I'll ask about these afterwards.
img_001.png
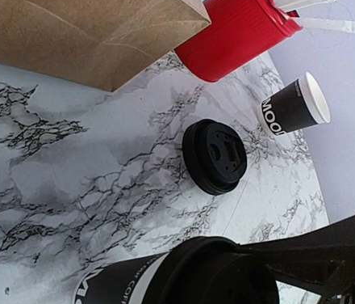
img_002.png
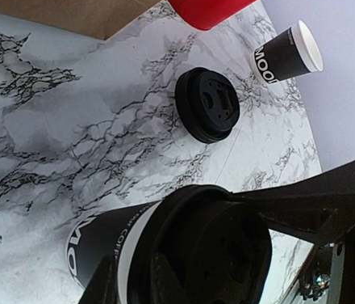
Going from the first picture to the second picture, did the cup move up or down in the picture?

Up.

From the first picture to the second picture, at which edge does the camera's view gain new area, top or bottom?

Bottom.

